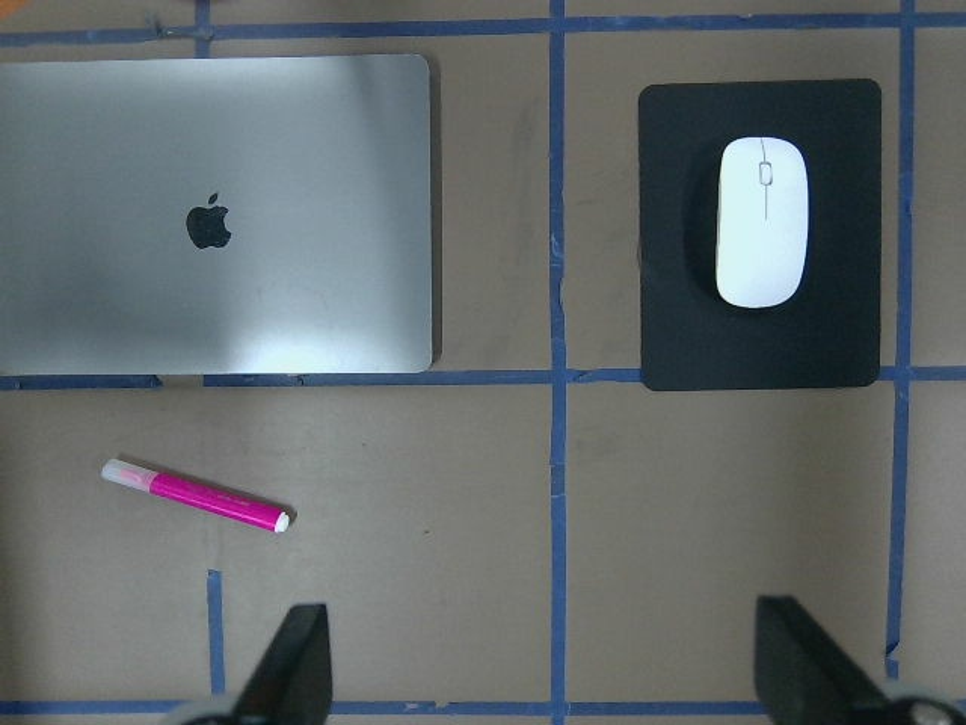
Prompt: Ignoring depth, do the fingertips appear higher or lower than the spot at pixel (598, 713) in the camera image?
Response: higher

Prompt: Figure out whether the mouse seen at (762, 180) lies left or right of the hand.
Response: right

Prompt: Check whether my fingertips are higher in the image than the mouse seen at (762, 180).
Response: no

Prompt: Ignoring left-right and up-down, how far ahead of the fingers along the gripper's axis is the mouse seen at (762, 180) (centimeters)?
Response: 31.4 centimeters

